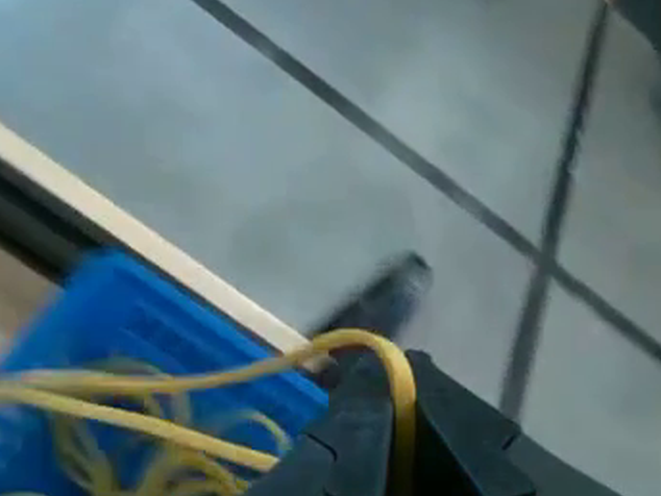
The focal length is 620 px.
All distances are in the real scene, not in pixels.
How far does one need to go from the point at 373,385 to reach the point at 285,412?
0.12 metres

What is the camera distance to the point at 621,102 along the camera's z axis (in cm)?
269.8

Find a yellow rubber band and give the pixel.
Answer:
(177, 385)

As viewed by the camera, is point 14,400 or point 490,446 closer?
point 490,446

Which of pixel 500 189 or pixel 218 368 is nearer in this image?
pixel 218 368

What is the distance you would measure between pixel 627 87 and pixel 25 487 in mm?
3095

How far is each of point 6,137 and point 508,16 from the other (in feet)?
8.65

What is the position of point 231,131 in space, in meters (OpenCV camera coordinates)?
(-0.237, -0.277, 1.513)

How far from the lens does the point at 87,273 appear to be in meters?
0.18

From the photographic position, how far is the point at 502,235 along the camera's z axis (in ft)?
5.97

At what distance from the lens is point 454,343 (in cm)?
150.6

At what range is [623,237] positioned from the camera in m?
2.15

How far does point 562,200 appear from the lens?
2.07 m

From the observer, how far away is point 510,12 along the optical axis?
101.95 inches

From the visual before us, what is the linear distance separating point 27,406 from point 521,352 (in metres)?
1.56

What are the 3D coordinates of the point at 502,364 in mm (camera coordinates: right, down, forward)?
(432, 292, 1547)

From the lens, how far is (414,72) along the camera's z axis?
2.02 m

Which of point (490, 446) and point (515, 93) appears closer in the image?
point (490, 446)
